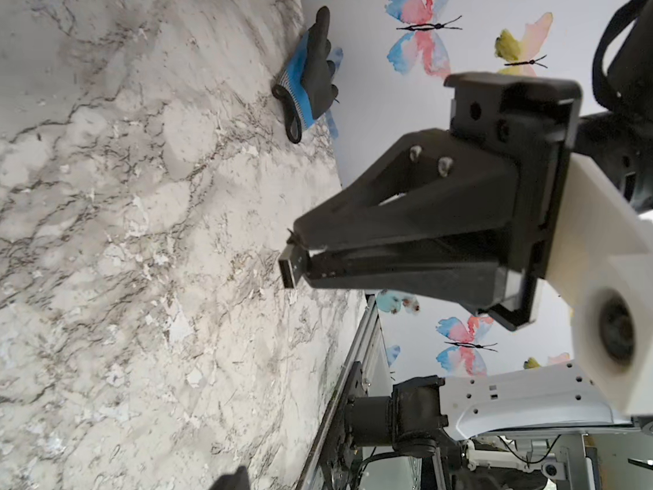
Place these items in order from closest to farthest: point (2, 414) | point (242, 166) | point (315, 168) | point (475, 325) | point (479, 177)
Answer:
point (479, 177) < point (2, 414) < point (242, 166) < point (315, 168) < point (475, 325)

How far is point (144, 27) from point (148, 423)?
0.253 metres

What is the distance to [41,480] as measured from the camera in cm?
18.1

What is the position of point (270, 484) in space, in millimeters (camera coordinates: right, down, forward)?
(-50, 208, 351)

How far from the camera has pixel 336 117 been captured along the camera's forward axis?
737mm

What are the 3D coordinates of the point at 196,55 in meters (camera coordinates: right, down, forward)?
(-0.109, -0.149, 0.352)

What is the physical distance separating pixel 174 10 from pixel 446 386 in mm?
447

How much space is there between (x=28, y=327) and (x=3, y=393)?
2.8cm

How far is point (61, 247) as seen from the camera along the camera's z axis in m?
0.211

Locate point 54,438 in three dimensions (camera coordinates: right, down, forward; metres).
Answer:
(-0.129, 0.087, 0.189)

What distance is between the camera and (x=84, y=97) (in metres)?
0.240

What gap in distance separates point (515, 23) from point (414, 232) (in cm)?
64.2

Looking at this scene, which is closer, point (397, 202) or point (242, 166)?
point (397, 202)

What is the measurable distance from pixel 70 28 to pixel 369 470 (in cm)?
62.7

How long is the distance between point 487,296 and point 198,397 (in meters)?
0.226

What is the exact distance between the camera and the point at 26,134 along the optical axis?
20.5 cm

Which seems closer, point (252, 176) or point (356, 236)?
point (356, 236)

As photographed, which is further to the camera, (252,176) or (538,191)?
(252,176)

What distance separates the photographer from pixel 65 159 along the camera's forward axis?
221 mm

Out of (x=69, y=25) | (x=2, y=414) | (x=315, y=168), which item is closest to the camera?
(x=2, y=414)

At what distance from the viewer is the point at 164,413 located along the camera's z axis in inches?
9.94

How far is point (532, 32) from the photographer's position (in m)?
0.613

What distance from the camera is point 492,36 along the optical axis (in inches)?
24.83
